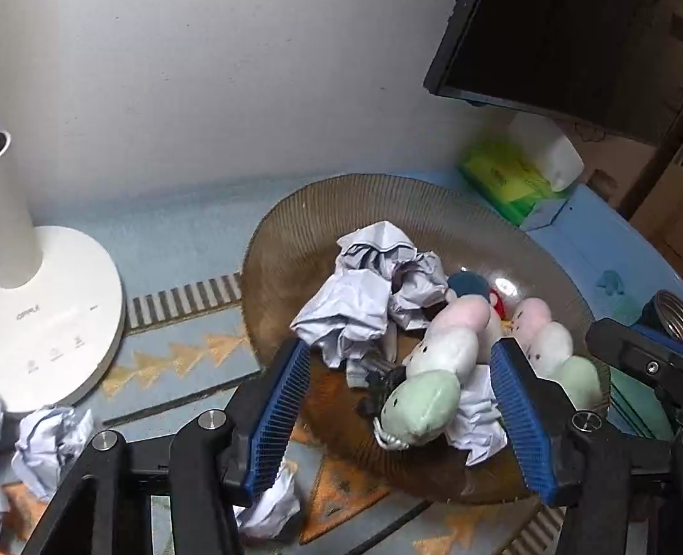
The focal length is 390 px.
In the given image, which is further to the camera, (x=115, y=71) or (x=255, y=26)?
(x=255, y=26)

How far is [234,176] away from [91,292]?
0.598 ft

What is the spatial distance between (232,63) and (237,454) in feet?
0.963

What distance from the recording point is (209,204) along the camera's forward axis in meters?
0.344

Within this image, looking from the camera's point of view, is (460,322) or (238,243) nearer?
(460,322)

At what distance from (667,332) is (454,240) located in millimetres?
271

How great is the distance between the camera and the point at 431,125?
0.445m

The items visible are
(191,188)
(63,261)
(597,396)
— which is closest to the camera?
(597,396)

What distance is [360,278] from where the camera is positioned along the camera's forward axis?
0.247 m

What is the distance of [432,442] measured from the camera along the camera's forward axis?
0.758 feet

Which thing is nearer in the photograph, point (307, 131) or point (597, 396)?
point (597, 396)

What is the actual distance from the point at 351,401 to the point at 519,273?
19.5cm

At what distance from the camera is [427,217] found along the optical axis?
0.344 metres

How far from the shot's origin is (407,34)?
0.323 m

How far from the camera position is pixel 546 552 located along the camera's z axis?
0.194 metres

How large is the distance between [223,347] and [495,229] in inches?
10.13

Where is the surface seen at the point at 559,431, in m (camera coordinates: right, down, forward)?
(0.045, 0.035, 0.069)

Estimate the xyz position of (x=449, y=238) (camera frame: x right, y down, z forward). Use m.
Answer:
(0.101, -0.036, 0.349)

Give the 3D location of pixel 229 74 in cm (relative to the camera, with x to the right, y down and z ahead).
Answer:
(-9.7, -16.2, 27.7)

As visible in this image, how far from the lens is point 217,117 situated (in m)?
0.302

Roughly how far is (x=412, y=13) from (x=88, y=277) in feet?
1.192

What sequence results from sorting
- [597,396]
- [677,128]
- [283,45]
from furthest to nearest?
[677,128] → [283,45] → [597,396]

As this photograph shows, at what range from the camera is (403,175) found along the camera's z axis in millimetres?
491
